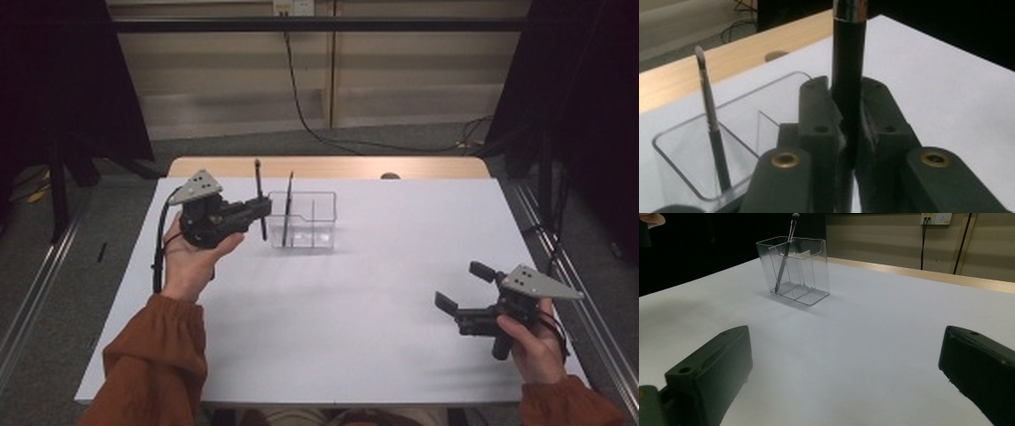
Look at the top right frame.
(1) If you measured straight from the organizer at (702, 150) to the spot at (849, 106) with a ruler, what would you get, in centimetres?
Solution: 17.4 cm.
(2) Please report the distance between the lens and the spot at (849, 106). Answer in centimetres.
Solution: 8.1 cm.
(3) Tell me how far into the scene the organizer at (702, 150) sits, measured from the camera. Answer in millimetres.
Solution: 228 mm.
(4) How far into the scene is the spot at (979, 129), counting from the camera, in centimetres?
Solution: 42.1 cm.
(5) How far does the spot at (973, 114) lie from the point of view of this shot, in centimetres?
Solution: 44.5 cm.
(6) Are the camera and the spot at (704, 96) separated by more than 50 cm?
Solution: Nope.
